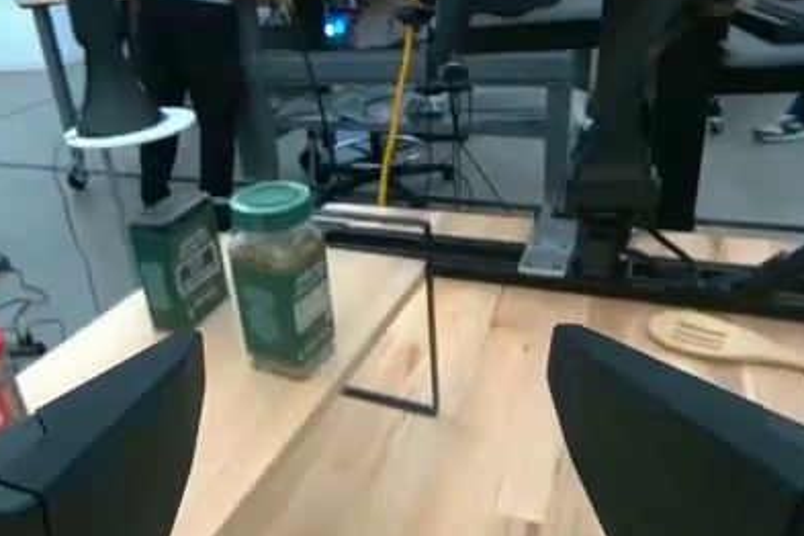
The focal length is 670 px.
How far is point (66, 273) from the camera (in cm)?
256.1
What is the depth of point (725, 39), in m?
0.95
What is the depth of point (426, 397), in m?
0.59
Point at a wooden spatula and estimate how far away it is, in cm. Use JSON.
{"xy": [700, 336], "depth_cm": 61.5}
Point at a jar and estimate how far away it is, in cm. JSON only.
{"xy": [277, 244], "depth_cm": 35.8}
